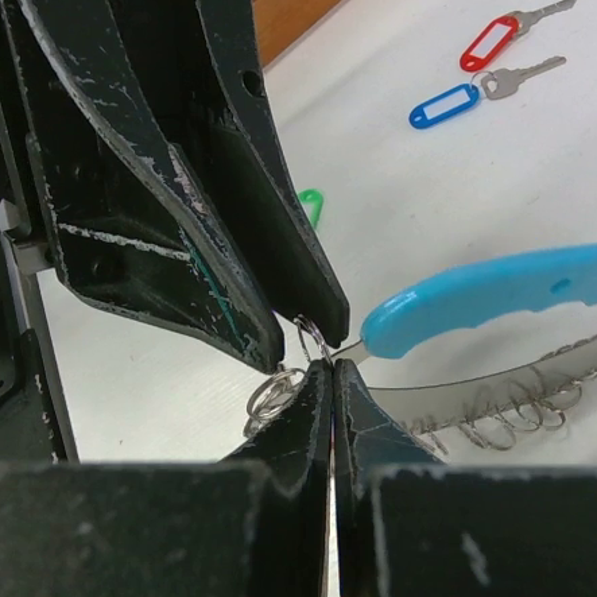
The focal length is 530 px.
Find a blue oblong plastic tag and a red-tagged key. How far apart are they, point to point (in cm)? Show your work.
Blue oblong plastic tag: at (462, 97), depth ≈ 34.5 cm
Red-tagged key: at (492, 41), depth ≈ 35.7 cm
Offset across the image ≈ 5.0 cm
Depth offset = 35.7 - 34.5 = 1.2 cm
Distance = √(offset across the image² + depth offset²) = √(5.0² + 1.2²) = 5.1 cm
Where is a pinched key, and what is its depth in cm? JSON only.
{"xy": [500, 84], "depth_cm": 34.2}
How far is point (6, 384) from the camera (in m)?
0.380
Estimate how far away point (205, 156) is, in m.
0.157
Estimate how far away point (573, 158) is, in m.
0.300
